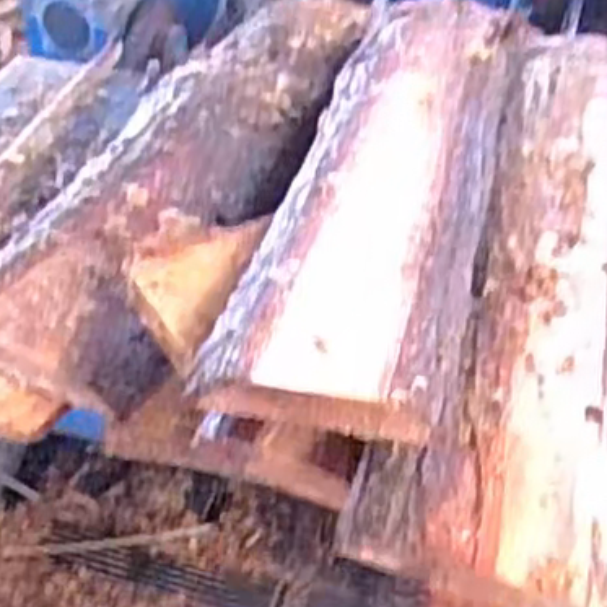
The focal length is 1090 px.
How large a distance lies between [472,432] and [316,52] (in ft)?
1.379

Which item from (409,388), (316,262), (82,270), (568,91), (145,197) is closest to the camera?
(409,388)

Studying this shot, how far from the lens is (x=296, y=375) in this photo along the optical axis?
0.463 m

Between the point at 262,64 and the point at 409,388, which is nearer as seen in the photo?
the point at 409,388

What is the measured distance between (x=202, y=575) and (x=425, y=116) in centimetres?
30.6

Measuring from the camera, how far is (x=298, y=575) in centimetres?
66.0

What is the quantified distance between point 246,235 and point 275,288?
0.266ft

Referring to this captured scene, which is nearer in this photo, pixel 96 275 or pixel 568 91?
pixel 96 275

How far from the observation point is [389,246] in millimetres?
548

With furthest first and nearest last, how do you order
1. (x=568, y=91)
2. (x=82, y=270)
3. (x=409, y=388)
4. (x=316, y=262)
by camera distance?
(x=568, y=91)
(x=82, y=270)
(x=316, y=262)
(x=409, y=388)

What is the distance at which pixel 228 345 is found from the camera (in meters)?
0.482

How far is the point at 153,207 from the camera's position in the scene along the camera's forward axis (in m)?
0.650

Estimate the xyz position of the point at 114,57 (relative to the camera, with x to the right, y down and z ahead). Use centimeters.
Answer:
(-15.4, -19.9, 90.3)

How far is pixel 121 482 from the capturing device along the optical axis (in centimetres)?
70.8

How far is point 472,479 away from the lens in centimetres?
46.6

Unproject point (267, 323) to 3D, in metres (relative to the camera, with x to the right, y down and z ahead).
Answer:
(-0.016, 0.009, 0.494)

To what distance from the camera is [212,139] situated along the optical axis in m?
0.720

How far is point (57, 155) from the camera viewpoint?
0.766 m

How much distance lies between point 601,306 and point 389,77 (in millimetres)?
235

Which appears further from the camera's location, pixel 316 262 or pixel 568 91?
pixel 568 91

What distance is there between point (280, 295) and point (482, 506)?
0.135m

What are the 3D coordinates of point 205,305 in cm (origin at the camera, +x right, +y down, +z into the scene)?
(-4.9, 0.1, 54.4)

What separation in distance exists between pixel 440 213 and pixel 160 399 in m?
0.173
